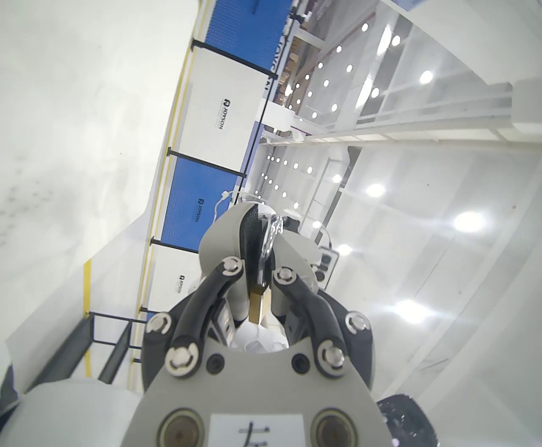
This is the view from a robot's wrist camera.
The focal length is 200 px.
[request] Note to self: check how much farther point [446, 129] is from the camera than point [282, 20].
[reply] Close to 3.11 metres.
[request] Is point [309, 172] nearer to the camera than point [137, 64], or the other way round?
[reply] Point [137, 64] is nearer.
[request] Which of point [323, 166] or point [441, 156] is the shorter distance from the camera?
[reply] Point [441, 156] is closest.
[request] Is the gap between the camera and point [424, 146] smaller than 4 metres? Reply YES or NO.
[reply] NO.
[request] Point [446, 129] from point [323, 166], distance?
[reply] Estimated: 5.76 metres.
